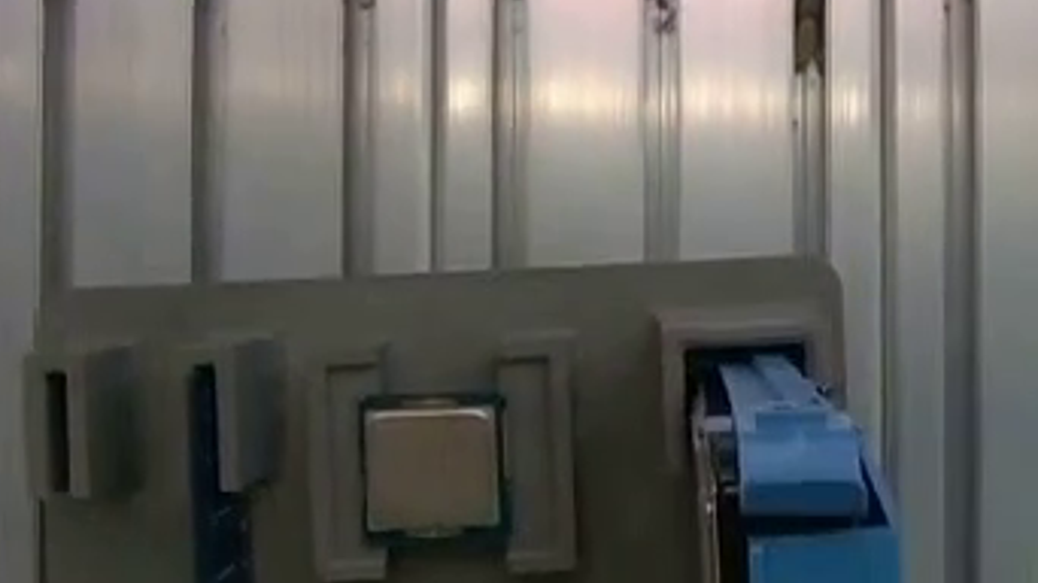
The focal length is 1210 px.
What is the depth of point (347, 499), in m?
0.299
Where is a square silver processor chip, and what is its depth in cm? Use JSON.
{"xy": [432, 450], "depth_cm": 29.6}
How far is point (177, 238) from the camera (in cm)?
31.7
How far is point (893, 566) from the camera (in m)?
0.160
